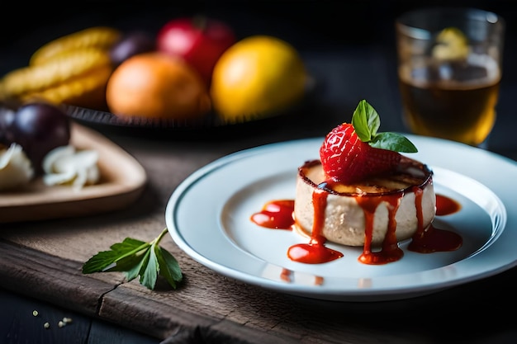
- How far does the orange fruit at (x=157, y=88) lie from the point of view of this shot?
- About 77.5 cm
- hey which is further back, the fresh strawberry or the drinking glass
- The drinking glass
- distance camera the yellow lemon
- About 79.5 cm
